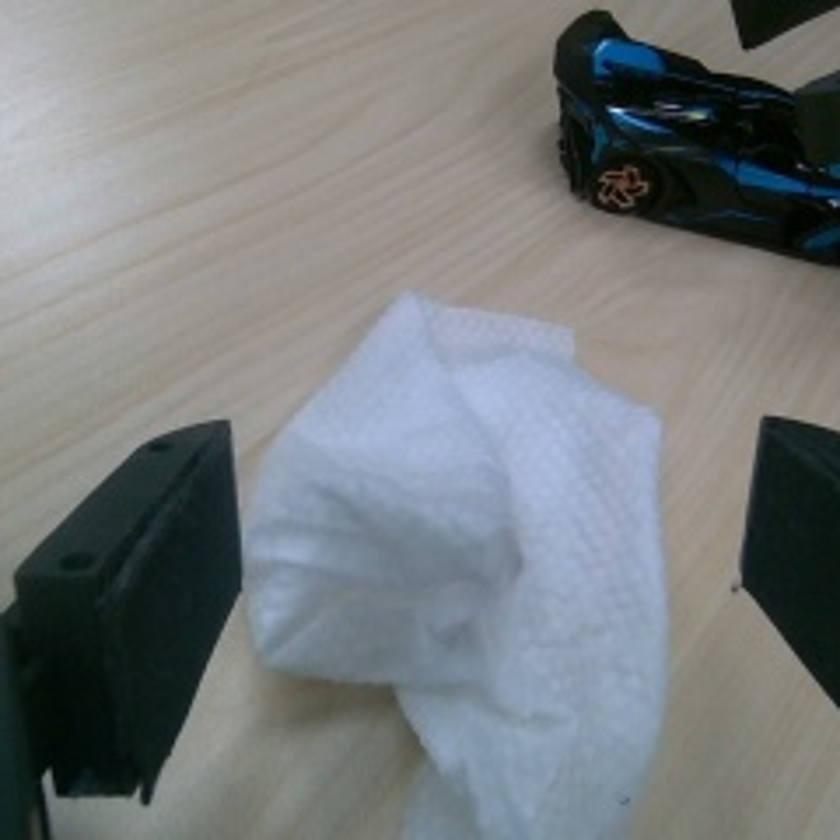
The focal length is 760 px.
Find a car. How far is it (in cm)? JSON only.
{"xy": [680, 148], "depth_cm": 23.9}
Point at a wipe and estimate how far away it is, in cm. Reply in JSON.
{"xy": [453, 526], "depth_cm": 12.5}
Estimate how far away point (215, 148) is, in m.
0.240
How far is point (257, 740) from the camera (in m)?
0.145
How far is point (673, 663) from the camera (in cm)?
16.9
